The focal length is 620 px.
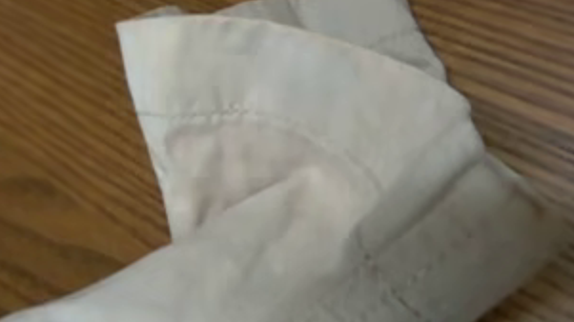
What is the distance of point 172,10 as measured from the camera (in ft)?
0.77

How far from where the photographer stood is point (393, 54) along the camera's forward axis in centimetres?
19.3

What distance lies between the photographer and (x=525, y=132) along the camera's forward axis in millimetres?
179

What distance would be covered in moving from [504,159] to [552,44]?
35 mm

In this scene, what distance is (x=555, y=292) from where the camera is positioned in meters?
0.17

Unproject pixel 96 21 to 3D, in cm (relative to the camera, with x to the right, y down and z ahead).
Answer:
(-7.8, -5.7, 25.1)

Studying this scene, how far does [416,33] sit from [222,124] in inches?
2.68

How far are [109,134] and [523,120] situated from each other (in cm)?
14.3

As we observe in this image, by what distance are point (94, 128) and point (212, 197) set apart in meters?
0.08

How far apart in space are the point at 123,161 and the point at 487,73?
12.8 cm

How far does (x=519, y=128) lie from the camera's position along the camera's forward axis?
0.18 m

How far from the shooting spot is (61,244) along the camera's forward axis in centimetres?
22.8

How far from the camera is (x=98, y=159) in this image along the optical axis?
0.23 m

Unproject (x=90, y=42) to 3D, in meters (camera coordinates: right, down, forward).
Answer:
(-0.080, -0.048, 0.250)

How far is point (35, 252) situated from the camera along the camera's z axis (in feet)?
0.76

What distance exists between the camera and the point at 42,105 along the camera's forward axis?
0.823 ft

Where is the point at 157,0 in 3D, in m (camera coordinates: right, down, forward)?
(-0.051, -0.062, 0.242)
